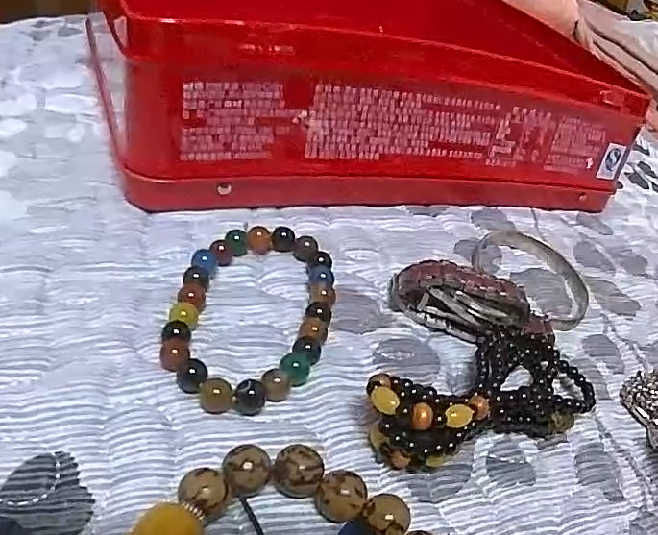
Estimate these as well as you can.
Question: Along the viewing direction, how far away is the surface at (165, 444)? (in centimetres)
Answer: Approximately 12.6 centimetres

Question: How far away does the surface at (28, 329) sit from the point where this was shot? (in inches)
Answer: Approximately 5.6 inches

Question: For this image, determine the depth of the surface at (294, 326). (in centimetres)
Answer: Approximately 16.7 centimetres

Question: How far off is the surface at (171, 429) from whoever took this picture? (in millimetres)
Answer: Approximately 130 millimetres

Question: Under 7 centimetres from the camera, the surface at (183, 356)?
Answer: No

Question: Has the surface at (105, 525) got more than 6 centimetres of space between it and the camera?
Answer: Yes

